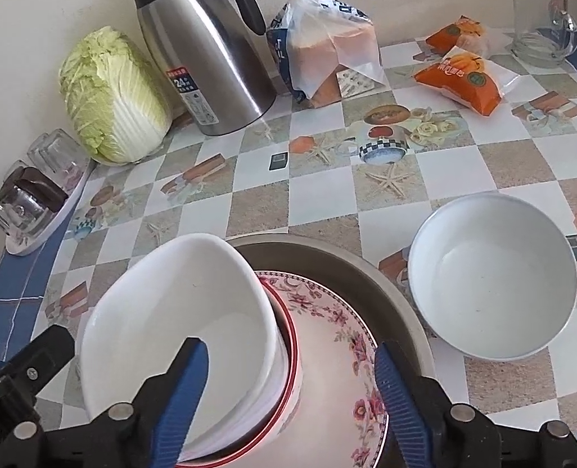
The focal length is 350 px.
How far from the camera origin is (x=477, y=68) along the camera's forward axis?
309mm

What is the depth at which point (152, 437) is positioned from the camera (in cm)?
6.4

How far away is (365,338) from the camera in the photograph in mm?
184

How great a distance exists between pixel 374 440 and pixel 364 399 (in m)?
0.03

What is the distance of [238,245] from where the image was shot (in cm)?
25.1

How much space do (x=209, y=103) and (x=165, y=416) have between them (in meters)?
0.41

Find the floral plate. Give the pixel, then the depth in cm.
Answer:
(338,419), 18.6 cm

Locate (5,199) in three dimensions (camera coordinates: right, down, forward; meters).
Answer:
(-0.496, -0.069, 0.455)

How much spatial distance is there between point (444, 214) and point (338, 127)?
0.20 m

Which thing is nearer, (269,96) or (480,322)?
(480,322)

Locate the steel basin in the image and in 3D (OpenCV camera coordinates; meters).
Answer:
(400, 307), at (0.063, 0.041, 0.184)

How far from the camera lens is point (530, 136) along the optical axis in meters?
0.28

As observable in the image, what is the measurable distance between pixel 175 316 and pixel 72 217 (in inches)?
17.04

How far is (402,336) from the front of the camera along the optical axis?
0.582ft

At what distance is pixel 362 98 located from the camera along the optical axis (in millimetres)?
401

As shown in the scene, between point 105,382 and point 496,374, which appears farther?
point 496,374

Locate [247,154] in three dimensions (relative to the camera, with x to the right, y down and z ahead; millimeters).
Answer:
(-49, -95, 406)

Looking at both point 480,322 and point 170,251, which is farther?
point 480,322

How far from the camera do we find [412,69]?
1.337 ft
